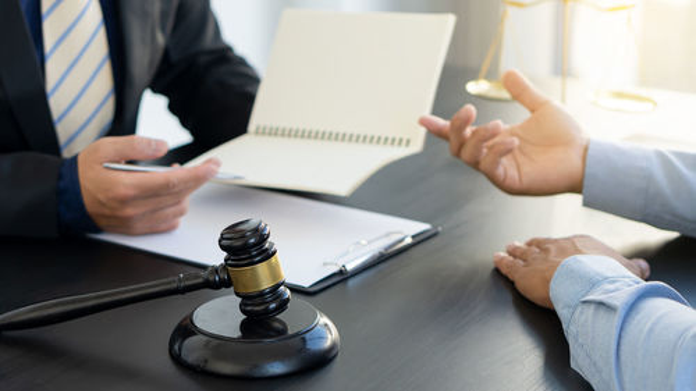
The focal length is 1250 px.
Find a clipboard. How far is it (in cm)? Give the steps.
Location: (291, 233)
Edge pixels: (91, 235), (436, 233)
Size in the image = √((436 − 91)² + (235 − 233)²) = 345 px
Physical size ≈ 29.9 cm
Distance from the camera = focal length × physical size / size in the image = 1250 × 29.9 / 345 = 108.3 cm
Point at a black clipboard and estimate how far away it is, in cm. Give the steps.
Location: (364, 266)
Edge pixels: (294, 291), (441, 230)
Size in the image = √((441 − 294)² + (291 − 230)²) = 159 px
Physical size ≈ 12.6 cm
Distance from the camera = focal length × physical size / size in the image = 1250 × 12.6 / 159 = 99.1 cm
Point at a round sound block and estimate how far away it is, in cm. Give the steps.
Location: (254, 340)
Edge pixels: (170, 340), (338, 340)
Size in the image = 338 − 170 = 168 px
Physical size ≈ 11.6 cm
Distance from the camera = focal length × physical size / size in the image = 1250 × 11.6 / 168 = 86.3 cm
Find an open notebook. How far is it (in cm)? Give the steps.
Location: (340, 99)
Edge pixels: (237, 182), (451, 16)
Size in the image = √((451 − 237)² + (182 − 16)²) = 271 px
Physical size ≈ 26.6 cm
Distance from the camera = focal length × physical size / size in the image = 1250 × 26.6 / 271 = 122.7 cm
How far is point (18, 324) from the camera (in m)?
0.899
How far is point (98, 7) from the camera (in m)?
1.323
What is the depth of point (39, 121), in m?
1.269
